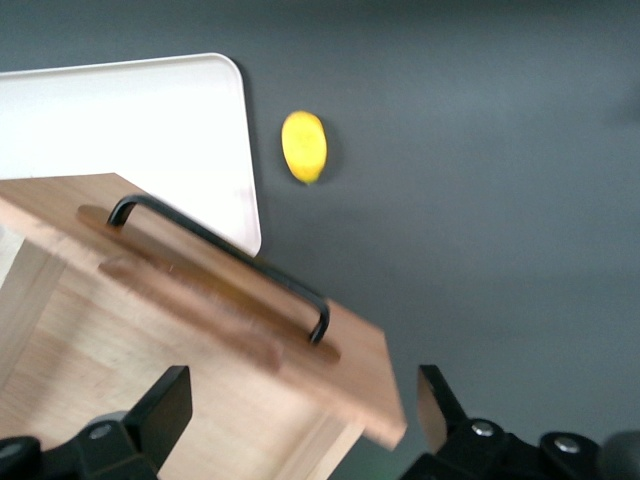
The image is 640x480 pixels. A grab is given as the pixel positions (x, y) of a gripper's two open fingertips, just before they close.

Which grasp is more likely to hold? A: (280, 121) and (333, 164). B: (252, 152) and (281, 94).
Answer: A

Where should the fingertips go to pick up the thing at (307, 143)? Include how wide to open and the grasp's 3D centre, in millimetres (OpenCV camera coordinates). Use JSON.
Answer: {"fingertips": [[278, 150], [334, 143]], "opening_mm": 72, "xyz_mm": [-23, -119, 491]}

